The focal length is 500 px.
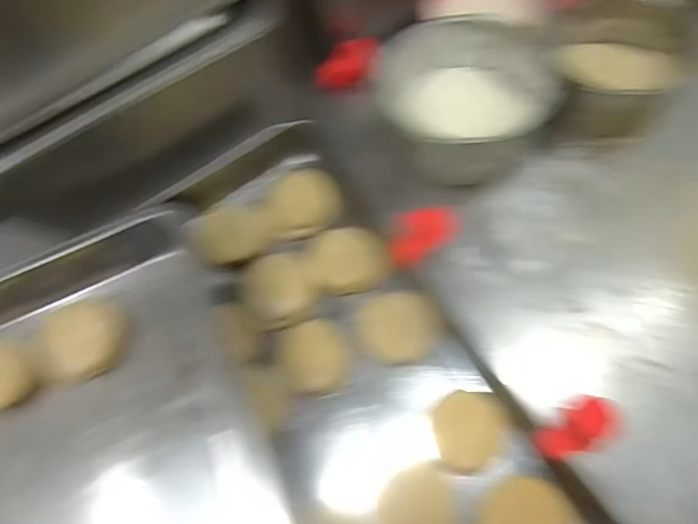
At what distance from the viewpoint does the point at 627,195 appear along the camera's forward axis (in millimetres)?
496

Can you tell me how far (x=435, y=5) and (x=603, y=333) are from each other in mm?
380

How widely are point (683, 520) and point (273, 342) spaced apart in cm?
35.2

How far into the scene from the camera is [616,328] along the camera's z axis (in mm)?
435

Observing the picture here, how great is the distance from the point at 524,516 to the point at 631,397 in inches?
5.34

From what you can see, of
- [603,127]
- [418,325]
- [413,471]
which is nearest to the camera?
[413,471]

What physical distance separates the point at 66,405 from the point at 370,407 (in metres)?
0.257

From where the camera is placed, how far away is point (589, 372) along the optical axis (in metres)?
0.425

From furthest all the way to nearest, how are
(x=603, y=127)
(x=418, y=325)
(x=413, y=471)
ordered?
(x=603, y=127), (x=418, y=325), (x=413, y=471)

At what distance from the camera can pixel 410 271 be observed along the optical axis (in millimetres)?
450

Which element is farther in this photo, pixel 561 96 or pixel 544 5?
pixel 544 5

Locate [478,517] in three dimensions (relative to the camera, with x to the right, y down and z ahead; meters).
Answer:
(0.097, 0.191, 0.378)

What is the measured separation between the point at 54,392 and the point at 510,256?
421 mm

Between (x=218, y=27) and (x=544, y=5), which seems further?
(x=544, y=5)

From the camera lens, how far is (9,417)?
16.29 inches

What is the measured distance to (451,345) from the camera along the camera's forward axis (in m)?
0.438

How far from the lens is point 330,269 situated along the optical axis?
47.2 centimetres

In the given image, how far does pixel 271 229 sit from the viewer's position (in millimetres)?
503

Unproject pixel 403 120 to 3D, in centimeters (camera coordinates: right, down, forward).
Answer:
(5.0, -13.0, 46.3)

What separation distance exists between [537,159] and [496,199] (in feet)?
0.196

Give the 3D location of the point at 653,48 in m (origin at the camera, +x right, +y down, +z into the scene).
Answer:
(0.290, -0.203, 0.480)

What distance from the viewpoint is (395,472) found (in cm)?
40.2

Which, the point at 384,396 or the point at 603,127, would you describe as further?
the point at 603,127
